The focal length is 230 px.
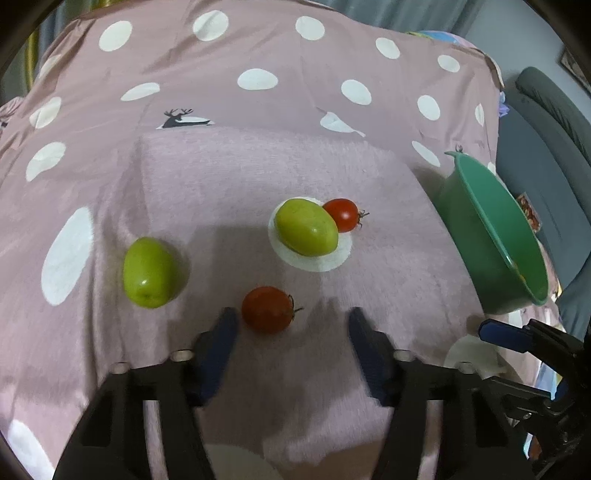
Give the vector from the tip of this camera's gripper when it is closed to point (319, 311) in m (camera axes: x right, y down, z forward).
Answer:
(0.018, 0.004, 0.016)

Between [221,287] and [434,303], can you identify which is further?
[434,303]

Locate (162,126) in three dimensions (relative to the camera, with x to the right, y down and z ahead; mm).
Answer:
(-151, -146, 201)

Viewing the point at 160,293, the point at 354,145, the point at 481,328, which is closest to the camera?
the point at 160,293

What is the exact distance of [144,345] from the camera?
0.104 m

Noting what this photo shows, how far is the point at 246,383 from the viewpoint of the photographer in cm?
11.2

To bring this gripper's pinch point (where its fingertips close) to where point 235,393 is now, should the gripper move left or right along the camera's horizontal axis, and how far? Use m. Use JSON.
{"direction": "left", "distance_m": 0.032}

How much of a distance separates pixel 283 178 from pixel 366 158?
9.8cm

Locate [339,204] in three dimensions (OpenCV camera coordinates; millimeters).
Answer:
(36, -37, 173)

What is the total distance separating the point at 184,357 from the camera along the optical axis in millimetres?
72

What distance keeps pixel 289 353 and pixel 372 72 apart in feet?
1.776

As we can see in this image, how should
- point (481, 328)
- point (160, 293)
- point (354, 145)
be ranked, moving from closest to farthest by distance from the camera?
point (160, 293) → point (481, 328) → point (354, 145)

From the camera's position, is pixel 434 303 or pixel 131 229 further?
pixel 434 303

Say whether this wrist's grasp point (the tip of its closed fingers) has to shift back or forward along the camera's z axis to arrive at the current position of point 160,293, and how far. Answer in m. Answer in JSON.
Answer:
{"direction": "back", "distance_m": 0.023}

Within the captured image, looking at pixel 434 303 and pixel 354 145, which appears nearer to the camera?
pixel 434 303

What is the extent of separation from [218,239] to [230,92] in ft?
0.888

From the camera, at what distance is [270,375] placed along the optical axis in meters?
0.118

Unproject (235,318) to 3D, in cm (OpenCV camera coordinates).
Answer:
(-2.8, 3.2, 10.5)

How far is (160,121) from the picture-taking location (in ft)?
0.676

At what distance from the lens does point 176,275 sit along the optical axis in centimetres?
12.0

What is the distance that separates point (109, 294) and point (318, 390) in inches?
5.35

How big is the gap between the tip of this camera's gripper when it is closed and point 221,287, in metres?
0.047

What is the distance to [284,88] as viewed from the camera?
307mm

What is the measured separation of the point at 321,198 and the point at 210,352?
0.157 meters

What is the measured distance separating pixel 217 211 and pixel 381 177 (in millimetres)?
166

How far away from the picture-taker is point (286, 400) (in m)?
0.112

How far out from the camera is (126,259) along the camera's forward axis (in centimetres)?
10.4
